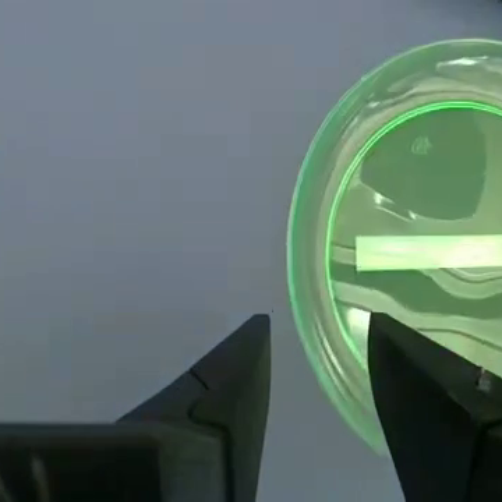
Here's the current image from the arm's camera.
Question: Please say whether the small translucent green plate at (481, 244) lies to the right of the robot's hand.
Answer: yes

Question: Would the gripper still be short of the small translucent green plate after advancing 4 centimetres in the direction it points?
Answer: yes

